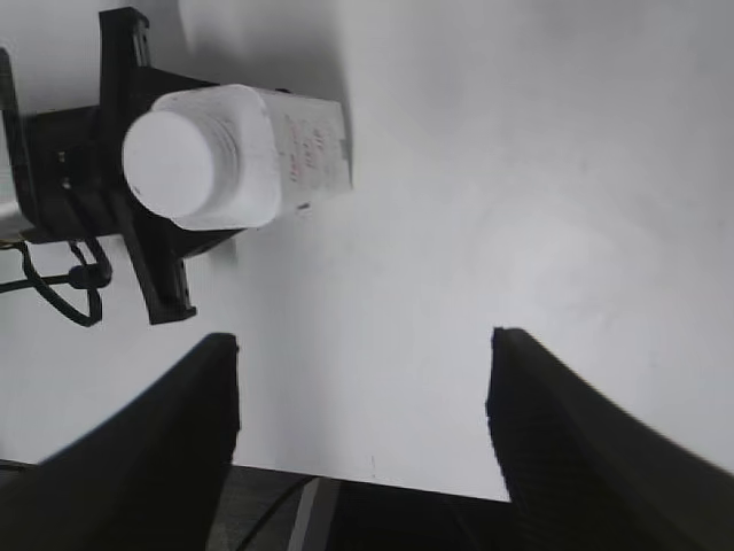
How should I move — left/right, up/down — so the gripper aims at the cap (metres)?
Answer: Left 0.063 m, then up 0.021 m.
